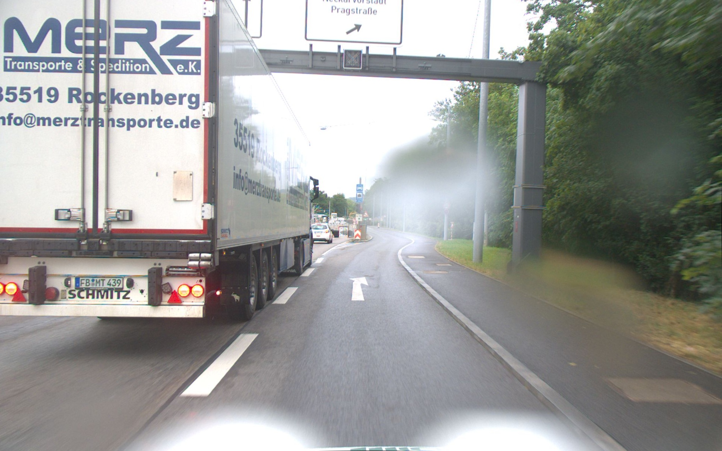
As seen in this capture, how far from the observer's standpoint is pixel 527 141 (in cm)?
1663

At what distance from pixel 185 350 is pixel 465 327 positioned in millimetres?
4044

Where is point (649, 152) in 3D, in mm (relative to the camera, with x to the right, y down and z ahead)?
(6527, -1524, 14047)

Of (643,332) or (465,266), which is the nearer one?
(643,332)

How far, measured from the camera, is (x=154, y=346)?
291 inches

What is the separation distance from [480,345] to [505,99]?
24662mm

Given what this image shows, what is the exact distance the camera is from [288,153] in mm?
13134

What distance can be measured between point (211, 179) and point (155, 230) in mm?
751

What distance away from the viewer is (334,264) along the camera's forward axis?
22153 mm

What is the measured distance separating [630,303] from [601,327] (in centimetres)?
281

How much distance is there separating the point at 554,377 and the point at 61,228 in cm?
496

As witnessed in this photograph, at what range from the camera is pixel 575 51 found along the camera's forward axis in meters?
6.22

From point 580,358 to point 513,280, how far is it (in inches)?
325

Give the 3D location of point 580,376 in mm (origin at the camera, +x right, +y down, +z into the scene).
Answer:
(2020, 1394, 5738)

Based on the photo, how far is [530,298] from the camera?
11953 mm

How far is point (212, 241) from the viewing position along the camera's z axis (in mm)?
6238

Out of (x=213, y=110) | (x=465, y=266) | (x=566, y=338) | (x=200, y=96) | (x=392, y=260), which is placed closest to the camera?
(x=200, y=96)

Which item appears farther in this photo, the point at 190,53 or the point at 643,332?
the point at 643,332

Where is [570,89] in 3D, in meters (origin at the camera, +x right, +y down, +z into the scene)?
(5.99, -3.70, 17.84)

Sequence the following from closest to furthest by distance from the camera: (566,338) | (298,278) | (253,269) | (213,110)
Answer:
(213,110) → (566,338) → (253,269) → (298,278)

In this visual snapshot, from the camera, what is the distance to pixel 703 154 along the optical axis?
9664 millimetres

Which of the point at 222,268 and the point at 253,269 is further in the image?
the point at 253,269

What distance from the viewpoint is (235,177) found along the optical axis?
736 centimetres
